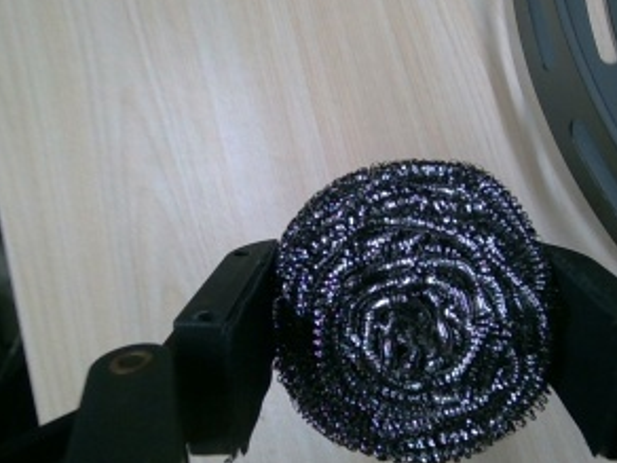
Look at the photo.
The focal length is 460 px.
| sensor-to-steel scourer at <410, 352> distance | 0.067 m |
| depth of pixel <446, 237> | 0.068 m |
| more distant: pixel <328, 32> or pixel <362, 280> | pixel <328, 32> |
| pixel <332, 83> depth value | 0.189 m |
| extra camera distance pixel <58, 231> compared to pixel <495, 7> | 0.030 m |
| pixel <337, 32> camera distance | 0.190 m |
